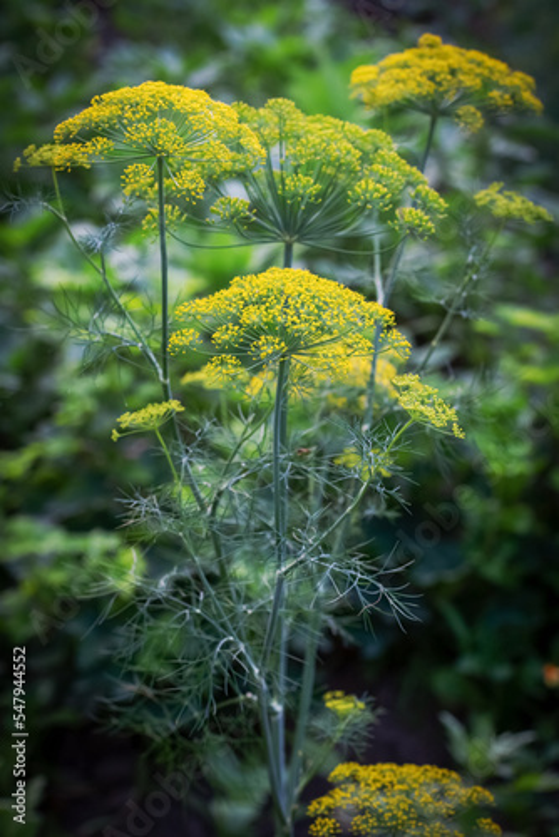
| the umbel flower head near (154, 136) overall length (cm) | 15 |
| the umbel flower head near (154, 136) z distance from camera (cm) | 68 |
